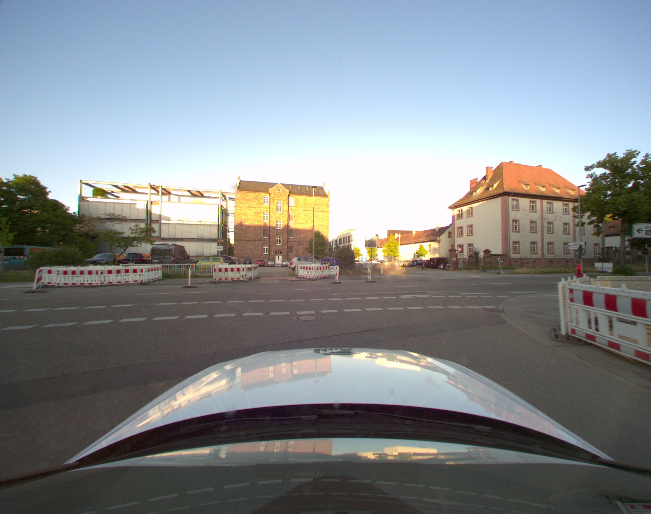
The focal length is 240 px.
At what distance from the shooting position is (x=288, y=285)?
15.1m

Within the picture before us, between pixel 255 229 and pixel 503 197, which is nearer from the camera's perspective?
pixel 503 197

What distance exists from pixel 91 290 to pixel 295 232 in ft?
152

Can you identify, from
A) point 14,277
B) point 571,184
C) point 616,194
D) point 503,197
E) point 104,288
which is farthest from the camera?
point 571,184

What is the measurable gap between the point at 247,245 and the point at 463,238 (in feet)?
148

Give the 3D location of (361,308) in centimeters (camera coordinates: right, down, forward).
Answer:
(91, 153, 713)

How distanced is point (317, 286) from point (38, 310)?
34.6 feet

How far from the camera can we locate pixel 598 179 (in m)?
26.7

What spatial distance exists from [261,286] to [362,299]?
7.51m

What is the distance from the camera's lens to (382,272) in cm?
2780

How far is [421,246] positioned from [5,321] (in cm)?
4981

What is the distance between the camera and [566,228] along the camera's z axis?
4075 centimetres

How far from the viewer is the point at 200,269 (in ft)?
68.2

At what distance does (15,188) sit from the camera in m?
42.0

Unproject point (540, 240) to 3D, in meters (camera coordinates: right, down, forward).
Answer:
(33.46, -2.43, 38.78)

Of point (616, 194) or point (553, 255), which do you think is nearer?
point (616, 194)

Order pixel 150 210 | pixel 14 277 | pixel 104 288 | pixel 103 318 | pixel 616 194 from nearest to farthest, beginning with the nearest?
1. pixel 103 318
2. pixel 104 288
3. pixel 14 277
4. pixel 616 194
5. pixel 150 210

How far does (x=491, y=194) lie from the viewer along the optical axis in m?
39.0

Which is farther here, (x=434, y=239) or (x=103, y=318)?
(x=434, y=239)

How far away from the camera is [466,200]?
44.0 meters

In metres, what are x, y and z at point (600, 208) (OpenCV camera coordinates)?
(27.07, -4.68, 24.40)

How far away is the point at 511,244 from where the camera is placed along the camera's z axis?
37018 millimetres

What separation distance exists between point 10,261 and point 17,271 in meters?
1.42
